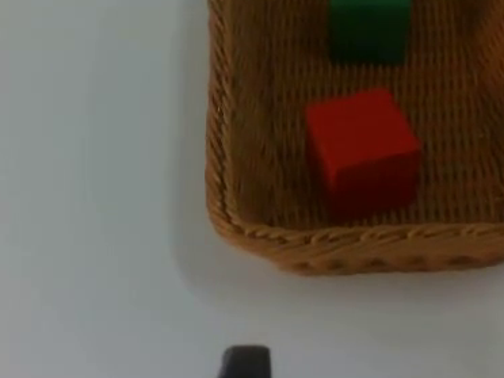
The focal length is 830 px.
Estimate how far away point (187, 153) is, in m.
0.53
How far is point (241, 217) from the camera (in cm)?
41.9
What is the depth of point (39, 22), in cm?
61.6
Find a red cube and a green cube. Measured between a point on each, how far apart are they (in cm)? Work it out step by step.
Red cube: at (363, 145), depth ≈ 44.1 cm
Green cube: at (369, 2), depth ≈ 50.9 cm
Offset in the image plane ≈ 9.1 cm
Depth offset = 50.9 − 44.1 = 6.8 cm
Total distance = √(offset in the image plane² + depth offset²) = √(9.1² + 6.8²) = 11.4 cm
